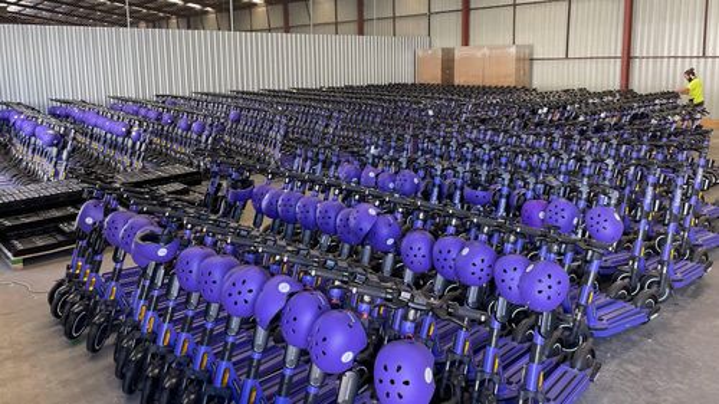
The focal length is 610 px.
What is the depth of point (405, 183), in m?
5.480
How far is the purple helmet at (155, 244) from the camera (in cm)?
342.6
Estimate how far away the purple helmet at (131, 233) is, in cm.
366.0
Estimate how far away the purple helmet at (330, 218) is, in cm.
424.2
